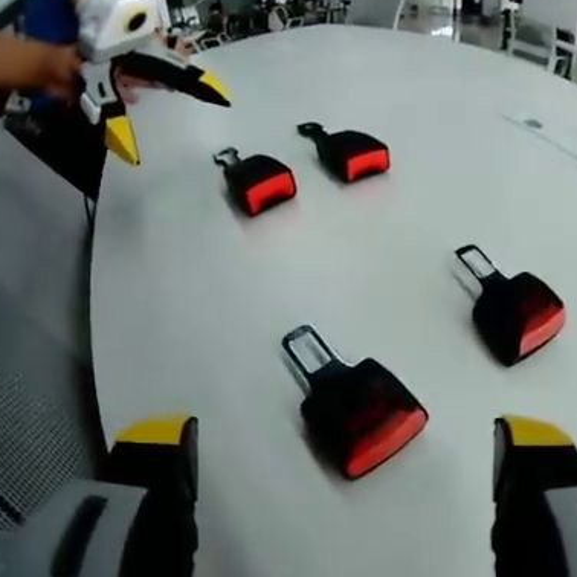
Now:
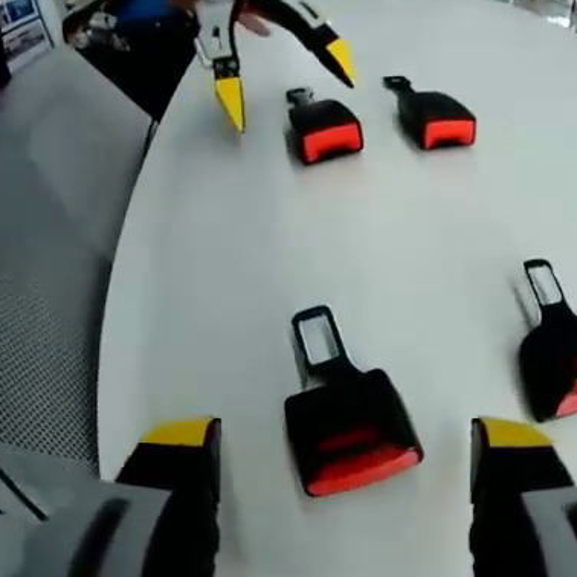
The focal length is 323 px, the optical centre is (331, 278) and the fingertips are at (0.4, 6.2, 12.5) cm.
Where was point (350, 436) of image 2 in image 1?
[367, 414]
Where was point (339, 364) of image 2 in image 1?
[333, 366]
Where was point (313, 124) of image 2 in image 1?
[249, 179]
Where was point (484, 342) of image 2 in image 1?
[441, 319]
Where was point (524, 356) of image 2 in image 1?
[477, 320]
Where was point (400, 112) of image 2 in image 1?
[320, 154]
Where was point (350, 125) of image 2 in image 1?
[282, 174]
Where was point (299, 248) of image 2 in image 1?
[264, 285]
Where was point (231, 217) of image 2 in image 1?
[194, 273]
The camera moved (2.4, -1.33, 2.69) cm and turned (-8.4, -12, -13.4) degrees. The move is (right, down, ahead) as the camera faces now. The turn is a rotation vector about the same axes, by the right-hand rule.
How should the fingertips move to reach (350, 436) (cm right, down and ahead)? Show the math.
Match in image 1: (367, 414)
Lens distortion: significant, but it mostly cancels in the depth
Corrected for the turn = (367, 414) rotated by (8.4, 12, 13.4) degrees = (407, 377)
Disparity in y = 377 - 436 = -59 px
Pixels from centre = 377 - 278 = 99 px
Depth = (focal length × move down - pixels from centre × move ahead) / disparity = (323 × (-1.33) - 99 × 2.69) / (-59) = (-429.59 - 266.31) / (-59) = -695.9 / (-59) = 11.8 cm
Right of the camera ≈ 0.8 cm
Down from the camera ≈ 6.3 cm
Offset = (right, down, depth) - fingertips = (0.8, 6.3, 11.8) - (0.4, 6.2, 12.5) = (0.4, 0.1, -0.7) cm
Would the fingertips close on that exact spot? yes
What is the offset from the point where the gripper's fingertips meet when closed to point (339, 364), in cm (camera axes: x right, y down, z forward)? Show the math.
Match in image 1: (333, 366)
Lens distortion: small
Corrected for the turn = (333, 366) rotated by (8.4, 12, 13.4) degrees = (385, 324)
Disparity in x = 385 - 339 = 46 px
Pixels from centre = 385 - 331 = 54 px
Depth = (focal length × move right - pixels from centre × move ahead) / disparity = (323 × 2.4 - 54 × 2.69) / 46 = (775.2 - 145.26) / 46 = 629.94 / 46 = 13.7 cm
Right of the camera = (x - centre x) × depth / focal length = (339 - 331) × 13.7 / 323 = 0.3 cm
Down from the camera = (y - centre y) × depth / focal length = (364 - 278) × 13.7 / 323 = 3.6 cm
Offset = (right, down, depth) - fingertips = (0.3, 3.6, 13.7) - (0.4, 6.2, 12.5) = (-0.1, -2.6, 1.2) cm
Would the fingertips close on that exact spot? no
